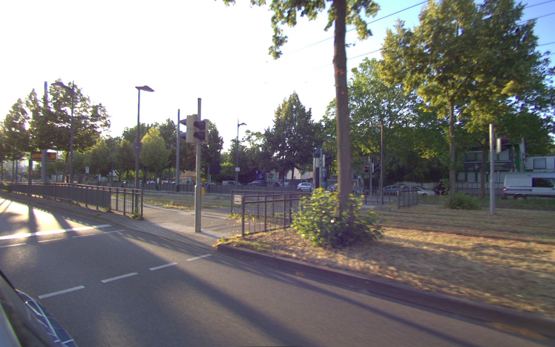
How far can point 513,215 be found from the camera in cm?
1125

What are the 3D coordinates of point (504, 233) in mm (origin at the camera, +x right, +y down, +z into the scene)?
(5658, 1443, 7066)

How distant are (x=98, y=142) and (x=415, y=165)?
38801mm

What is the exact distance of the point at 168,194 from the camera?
87.9 ft

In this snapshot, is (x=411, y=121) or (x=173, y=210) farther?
(x=411, y=121)

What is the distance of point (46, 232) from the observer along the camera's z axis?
8.09m

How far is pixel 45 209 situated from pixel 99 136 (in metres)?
6.09

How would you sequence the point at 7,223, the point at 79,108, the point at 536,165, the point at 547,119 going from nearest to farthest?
the point at 7,223, the point at 79,108, the point at 547,119, the point at 536,165

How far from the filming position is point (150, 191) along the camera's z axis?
109ft

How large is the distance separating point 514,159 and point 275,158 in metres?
32.0

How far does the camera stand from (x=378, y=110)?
28.0 meters

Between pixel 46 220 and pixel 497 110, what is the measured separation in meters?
18.9

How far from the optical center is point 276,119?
3555 centimetres

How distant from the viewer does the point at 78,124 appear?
1780cm

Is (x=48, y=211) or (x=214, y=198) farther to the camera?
(x=214, y=198)

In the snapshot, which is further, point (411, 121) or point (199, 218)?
point (411, 121)

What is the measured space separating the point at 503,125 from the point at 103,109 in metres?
22.5

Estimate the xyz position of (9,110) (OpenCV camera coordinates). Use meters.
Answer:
(-22.53, -5.13, 24.59)

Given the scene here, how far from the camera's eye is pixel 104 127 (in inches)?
772

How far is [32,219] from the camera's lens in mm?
10789

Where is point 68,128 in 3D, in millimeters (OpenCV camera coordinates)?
(-13400, -2768, 18833)

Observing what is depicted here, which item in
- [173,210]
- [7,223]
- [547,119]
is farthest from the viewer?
[547,119]

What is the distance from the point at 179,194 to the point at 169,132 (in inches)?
1300
